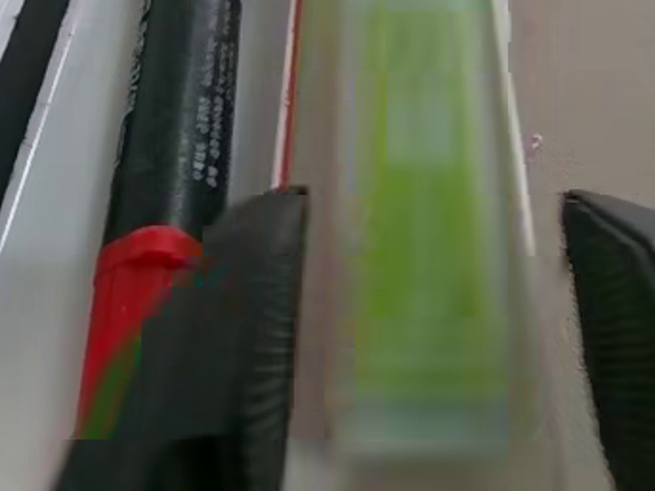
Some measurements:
distance camera the light green highlighter @ (421, 144)
11.7 cm
distance camera the spot at (115, 37)
15.1 cm
distance camera the red marker @ (182, 67)
12.5 cm
distance camera the spot at (104, 62)
14.7 cm
